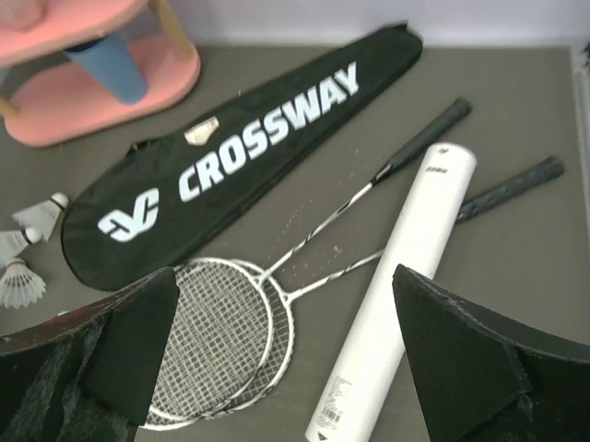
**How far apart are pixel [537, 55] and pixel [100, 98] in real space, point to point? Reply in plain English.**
Pixel [537, 55] and pixel [100, 98] are 769 millimeters apart.

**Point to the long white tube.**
[414, 228]

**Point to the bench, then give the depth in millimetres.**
I'd need a view that shows the bench, and this one doesn't.

